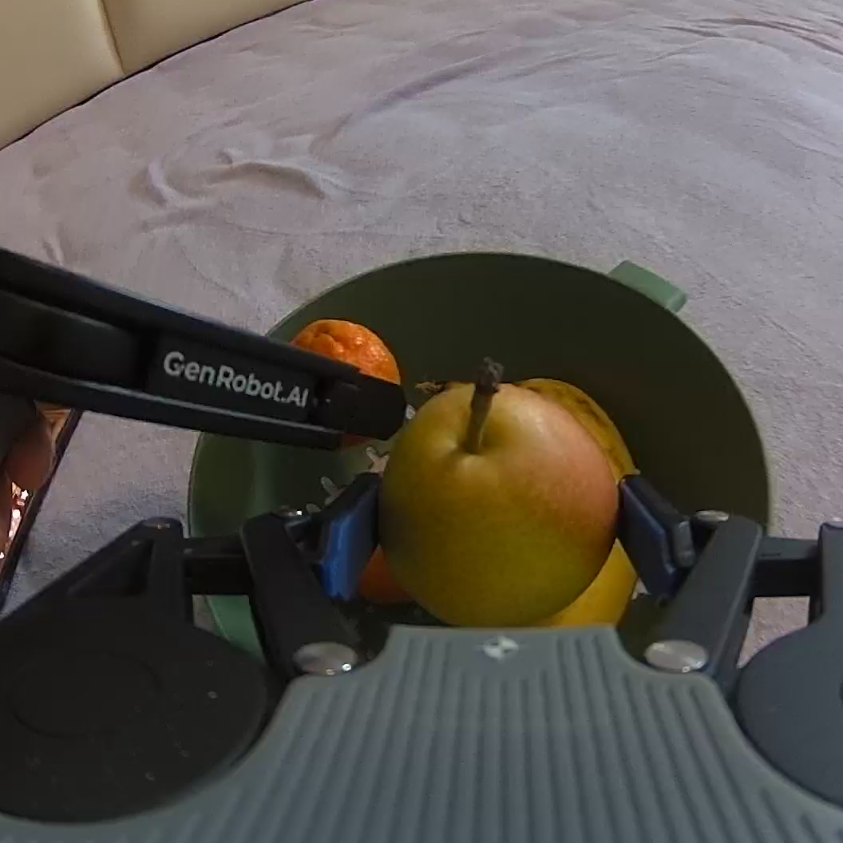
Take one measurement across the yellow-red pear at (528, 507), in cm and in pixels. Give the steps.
True size ~ 4.9 cm
Edge pixels: (380, 502), (617, 510)
Apparent size = sqrt((617 - 380)**2 + (510 - 502)**2) = 237 px
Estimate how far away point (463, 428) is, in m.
0.12
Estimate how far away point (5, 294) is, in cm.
6.4
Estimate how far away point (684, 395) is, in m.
0.23
